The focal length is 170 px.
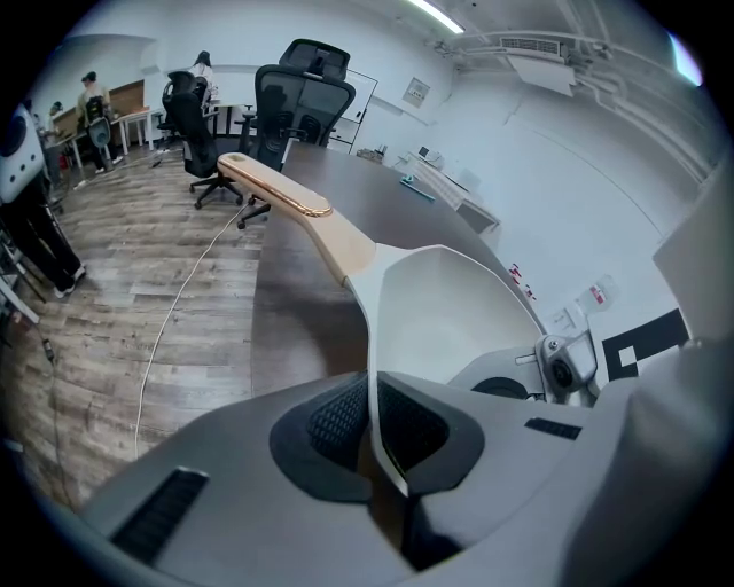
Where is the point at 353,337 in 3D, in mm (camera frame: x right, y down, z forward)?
(-16, 54, 189)

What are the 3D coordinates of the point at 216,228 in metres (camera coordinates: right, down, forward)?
(-1.228, -0.492, 1.093)

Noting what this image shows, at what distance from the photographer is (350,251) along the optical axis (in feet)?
0.45

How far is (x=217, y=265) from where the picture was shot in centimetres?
93.6

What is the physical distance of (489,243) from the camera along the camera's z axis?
227.0 centimetres

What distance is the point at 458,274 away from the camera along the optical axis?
212 millimetres

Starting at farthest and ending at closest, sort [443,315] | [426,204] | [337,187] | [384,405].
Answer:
[426,204], [337,187], [443,315], [384,405]

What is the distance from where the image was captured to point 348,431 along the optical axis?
77 millimetres

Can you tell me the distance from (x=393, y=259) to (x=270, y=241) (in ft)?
0.61

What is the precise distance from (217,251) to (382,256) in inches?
54.84

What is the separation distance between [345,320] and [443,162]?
419.5 cm

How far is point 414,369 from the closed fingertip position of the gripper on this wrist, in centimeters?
9.2

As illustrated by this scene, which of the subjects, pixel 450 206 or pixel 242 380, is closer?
pixel 242 380

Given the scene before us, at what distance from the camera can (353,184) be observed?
48.1 centimetres

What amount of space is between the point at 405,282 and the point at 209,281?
1.23 metres

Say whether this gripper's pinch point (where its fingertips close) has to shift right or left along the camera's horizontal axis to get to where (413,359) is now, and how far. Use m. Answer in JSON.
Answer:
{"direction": "right", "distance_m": 0.044}

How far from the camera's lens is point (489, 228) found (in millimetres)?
2262

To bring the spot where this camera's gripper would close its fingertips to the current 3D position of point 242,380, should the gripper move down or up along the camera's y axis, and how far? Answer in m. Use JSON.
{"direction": "down", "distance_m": 0.376}

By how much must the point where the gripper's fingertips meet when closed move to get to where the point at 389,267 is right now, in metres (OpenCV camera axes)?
(0.010, -0.072, 0.038)

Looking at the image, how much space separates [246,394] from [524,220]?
10.815ft

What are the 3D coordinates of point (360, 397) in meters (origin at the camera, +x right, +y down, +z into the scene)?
(-0.004, 0.062, 0.090)

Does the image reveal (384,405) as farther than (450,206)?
No

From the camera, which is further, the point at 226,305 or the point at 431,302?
the point at 226,305

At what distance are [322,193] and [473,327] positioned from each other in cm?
41.1

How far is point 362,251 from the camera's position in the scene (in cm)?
14.2

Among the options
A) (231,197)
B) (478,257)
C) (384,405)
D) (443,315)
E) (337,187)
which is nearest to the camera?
(384,405)

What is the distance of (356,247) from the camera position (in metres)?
0.14
